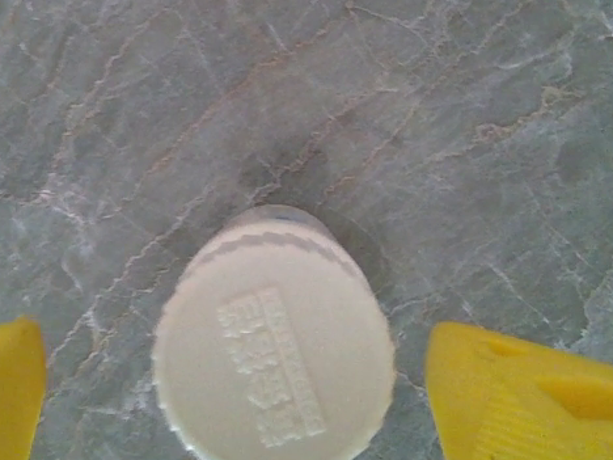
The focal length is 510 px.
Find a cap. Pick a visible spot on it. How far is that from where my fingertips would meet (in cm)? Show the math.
Where the fingertips would meet: pixel (236, 348), depth ≈ 9.3 cm
Cap: pixel (274, 372), depth ≈ 8.6 cm
Forward = object depth − fingertip depth = 8.6 − 9.3 = -0.7 cm
Right of the fingertips ≈ 0.6 cm
Down from the fingertips ≈ 0.1 cm
Straight-line distance = √(forward² + right² + down²) = √((-0.7)² + 0.6² + 0.1²) = 0.9 cm
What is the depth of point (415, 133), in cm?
16.4
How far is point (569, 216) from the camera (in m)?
0.159
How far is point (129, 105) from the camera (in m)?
0.173
